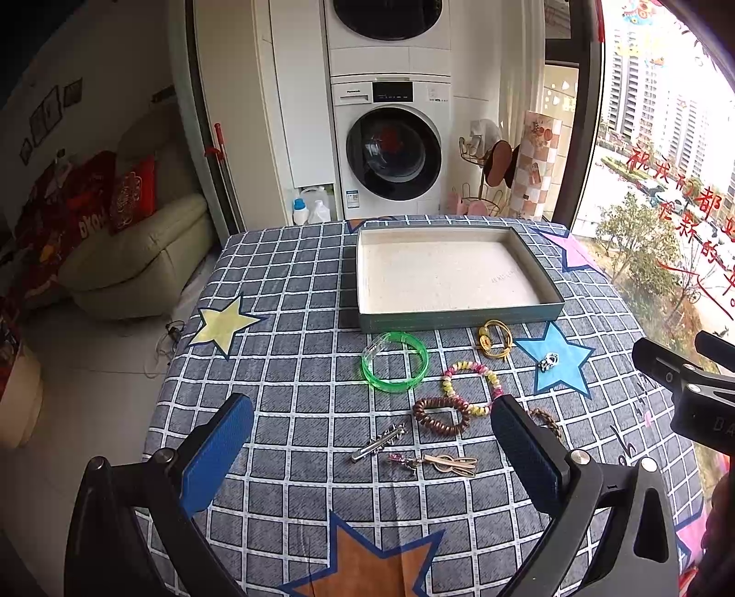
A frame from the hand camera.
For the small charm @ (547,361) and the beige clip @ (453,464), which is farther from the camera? I think the small charm.
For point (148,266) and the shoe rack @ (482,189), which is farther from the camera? I think the shoe rack @ (482,189).
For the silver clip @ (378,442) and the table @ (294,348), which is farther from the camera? I think the table.
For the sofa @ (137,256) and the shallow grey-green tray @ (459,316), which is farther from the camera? I think the sofa.
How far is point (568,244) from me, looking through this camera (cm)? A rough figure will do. About 49 cm.
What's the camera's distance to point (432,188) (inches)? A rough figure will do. 58 in, roughly.
